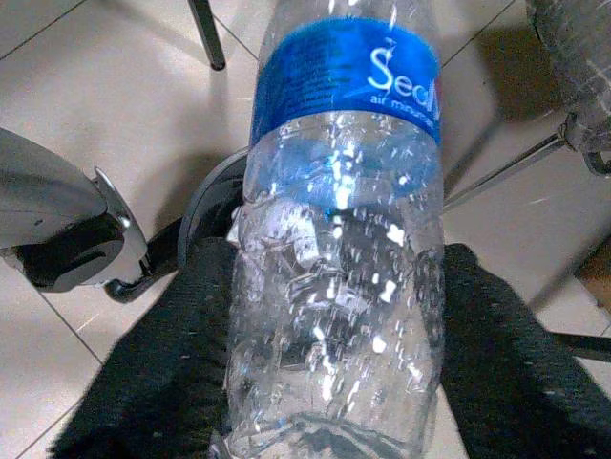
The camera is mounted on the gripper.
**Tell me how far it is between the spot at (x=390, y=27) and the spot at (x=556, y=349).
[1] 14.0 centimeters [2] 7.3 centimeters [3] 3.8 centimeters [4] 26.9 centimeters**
2

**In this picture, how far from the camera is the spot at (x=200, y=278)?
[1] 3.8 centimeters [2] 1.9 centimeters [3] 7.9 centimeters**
3

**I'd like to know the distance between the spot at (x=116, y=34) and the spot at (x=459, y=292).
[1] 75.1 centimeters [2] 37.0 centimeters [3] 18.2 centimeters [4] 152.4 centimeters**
1

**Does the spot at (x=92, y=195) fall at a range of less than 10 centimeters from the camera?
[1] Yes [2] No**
2

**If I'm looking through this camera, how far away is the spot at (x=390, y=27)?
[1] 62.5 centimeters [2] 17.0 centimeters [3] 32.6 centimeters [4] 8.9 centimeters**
4

